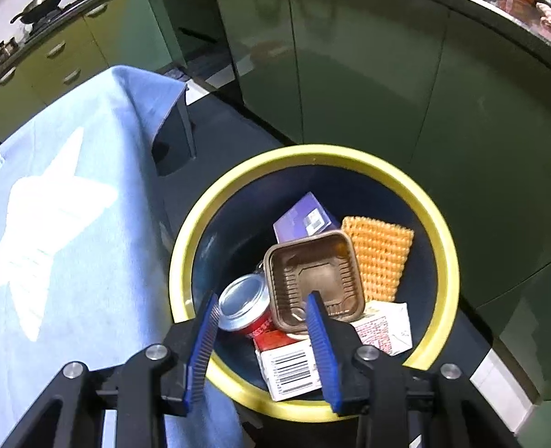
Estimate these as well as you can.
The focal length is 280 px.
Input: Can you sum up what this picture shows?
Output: A gripper with two blue-tipped fingers reaches over a yellow-rimmed bin of discarded packaging and other items, between a cloth-covered table and dark green cabinets.
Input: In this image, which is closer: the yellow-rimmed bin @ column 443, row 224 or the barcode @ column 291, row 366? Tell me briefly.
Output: The barcode is the nearer one.
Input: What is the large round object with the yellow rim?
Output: It is a bin with a dark interior, holding several discarded items.
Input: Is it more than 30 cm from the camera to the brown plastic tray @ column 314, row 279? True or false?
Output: false
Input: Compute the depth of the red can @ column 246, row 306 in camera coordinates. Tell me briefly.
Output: Close to 21.8 cm.
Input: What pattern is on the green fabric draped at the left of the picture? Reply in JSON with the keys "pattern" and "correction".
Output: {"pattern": "large white shapes", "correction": "The fabric is light blue, not green."}
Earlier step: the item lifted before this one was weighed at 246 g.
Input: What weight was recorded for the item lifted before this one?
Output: The recorded weight was 246 g.
